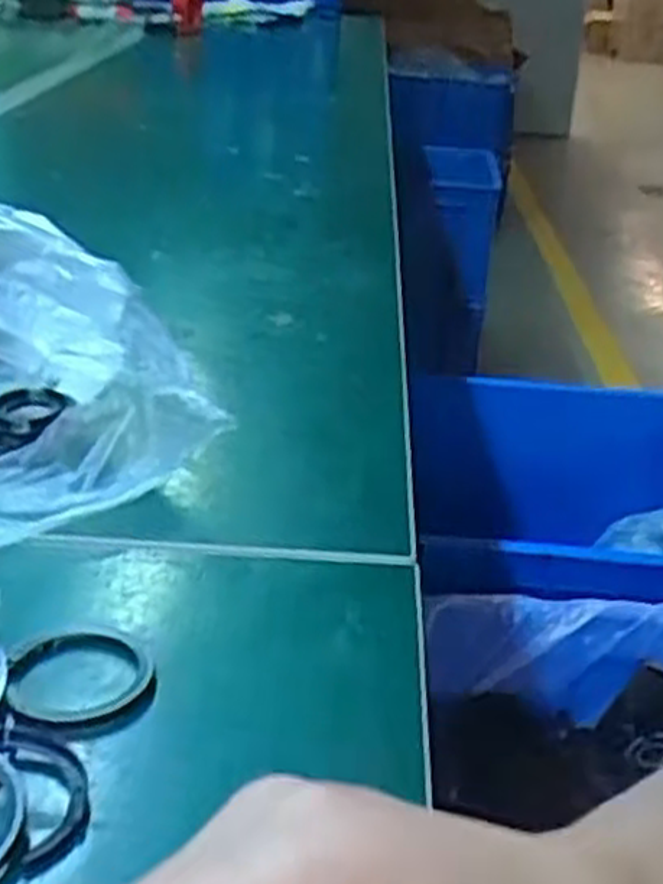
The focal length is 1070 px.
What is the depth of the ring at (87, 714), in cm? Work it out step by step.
Edge pixels: (8, 681), (156, 681)
Actual span ≈ 5.0 cm
Apparent span = 156 − 8 = 148 px
Distance = focal length × actual span / apparent span = 1070 × 5.0 / 148 = 36.1 cm
